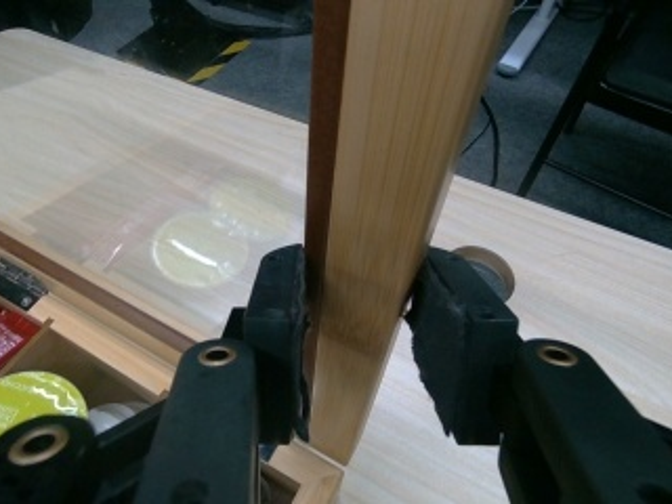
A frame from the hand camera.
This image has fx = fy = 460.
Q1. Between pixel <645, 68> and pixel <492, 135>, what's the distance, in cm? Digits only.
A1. 53.6

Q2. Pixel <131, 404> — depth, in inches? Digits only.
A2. 8.6

